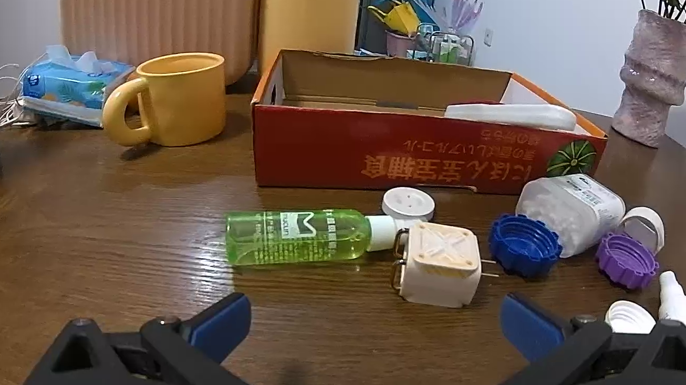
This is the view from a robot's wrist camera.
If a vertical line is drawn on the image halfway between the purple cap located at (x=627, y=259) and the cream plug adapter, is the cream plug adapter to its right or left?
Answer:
left
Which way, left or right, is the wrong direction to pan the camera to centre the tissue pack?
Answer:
right
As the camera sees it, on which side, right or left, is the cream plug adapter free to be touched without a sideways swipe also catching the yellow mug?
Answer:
right
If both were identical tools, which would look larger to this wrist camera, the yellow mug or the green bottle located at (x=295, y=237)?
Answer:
the green bottle
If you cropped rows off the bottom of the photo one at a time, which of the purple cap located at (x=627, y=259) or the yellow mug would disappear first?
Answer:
the purple cap
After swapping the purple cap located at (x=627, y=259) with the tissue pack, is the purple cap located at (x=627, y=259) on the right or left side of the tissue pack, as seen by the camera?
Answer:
left
